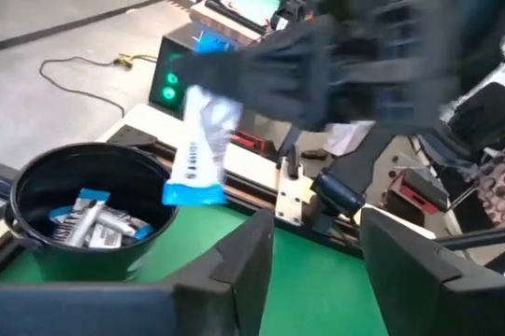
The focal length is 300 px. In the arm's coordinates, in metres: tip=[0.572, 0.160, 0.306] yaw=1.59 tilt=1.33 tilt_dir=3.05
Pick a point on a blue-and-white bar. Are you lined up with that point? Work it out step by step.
Blue-and-white bar: at (199, 145)
Spot straight below the gripper: below the picture
Error right in the picture ≈ -0.054 m
Error up in the picture ≈ 0.065 m
Picture right, in the arm's axes = (cos(yaw), sin(yaw)) = (cos(1.59), sin(1.59)) = (-0.019, 1.000)
Picture up, in the arm's axes = (-sin(yaw), cos(yaw)) = (-1.000, -0.019)
Move = error right × picture right + error up × picture up = -0.054 × (-0.019, 1.000) + 0.065 × (-1.000, -0.019) = (-0.064, -0.055) m
Target = tip + move = (0.572, 0.160) + (-0.064, -0.055) = (0.508, 0.105) m
Distance to move = √((-0.064)² + (-0.055)²) = 0.084 m
Lined up (within 0.02 m)? 0.084 ≥ 0.02, so no
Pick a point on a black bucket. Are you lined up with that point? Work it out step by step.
Black bucket: at (80, 202)
Spot straight below the gripper: below the picture
Error right in the picture ≈ -0.172 m
Error up in the picture ≈ 0.187 m
Picture right, in the arm's axes = (cos(yaw), sin(yaw)) = (cos(1.59), sin(1.59)) = (-0.019, 1.000)
Picture up, in the arm's axes = (-sin(yaw), cos(yaw)) = (-1.000, -0.019)
Move = error right × picture right + error up × picture up = -0.172 × (-0.019, 1.000) + 0.187 × (-1.000, -0.019) = (-0.184, -0.176) m
Target = tip + move = (0.572, 0.160) + (-0.184, -0.176) = (0.388, -0.016) m
Distance to move = √((-0.184)² + (-0.176)²) = 0.255 m
Lined up (within 0.02 m)? 0.255 ≥ 0.02, so no
